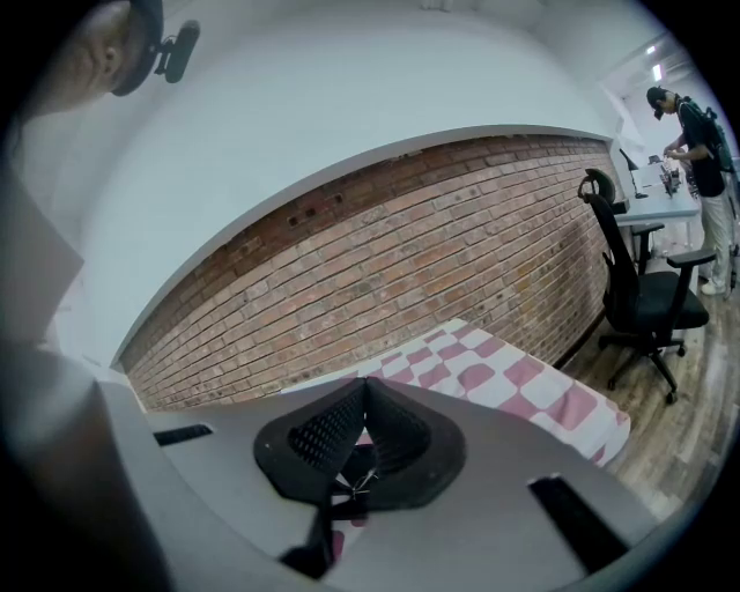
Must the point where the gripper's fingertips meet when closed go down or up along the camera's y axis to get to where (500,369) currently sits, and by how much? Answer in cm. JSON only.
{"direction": "down", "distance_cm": 12.0}

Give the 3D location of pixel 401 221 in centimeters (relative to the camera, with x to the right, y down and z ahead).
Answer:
(11.6, -27.0, 62.6)

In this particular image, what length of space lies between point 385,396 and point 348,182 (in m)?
0.711

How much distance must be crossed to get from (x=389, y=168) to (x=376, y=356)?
74.7cm

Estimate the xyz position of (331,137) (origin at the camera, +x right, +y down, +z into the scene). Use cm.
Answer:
(-12.9, -51.0, 45.2)

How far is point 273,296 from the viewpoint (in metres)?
0.641

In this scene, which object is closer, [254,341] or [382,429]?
[382,429]

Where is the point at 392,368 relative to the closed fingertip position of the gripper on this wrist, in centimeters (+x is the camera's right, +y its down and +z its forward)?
(7.7, 19.2, 43.6)

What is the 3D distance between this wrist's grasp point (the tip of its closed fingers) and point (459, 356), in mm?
437

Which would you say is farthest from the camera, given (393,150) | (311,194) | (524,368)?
(311,194)

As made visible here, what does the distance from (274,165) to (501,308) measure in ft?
3.420

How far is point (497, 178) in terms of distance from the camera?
2.010 ft

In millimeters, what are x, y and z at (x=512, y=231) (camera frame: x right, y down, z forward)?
(642, -278, 642)

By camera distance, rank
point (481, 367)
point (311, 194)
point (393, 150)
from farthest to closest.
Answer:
point (311, 194) → point (393, 150) → point (481, 367)

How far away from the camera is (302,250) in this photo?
62.6 centimetres

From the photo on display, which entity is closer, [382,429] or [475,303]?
[382,429]

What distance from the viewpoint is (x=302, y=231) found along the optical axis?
0.618m

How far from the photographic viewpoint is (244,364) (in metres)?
0.670

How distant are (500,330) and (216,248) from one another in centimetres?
125.9

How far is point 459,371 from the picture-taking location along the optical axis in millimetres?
390

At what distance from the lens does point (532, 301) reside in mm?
679

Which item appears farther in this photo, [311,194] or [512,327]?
[512,327]

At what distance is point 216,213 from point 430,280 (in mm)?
826

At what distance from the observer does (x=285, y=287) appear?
0.639m

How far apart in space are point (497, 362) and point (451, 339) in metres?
0.193

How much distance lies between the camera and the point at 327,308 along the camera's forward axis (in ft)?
2.141

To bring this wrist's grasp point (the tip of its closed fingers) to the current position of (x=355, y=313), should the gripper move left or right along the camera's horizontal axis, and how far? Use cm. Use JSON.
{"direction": "left", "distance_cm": 5.1}
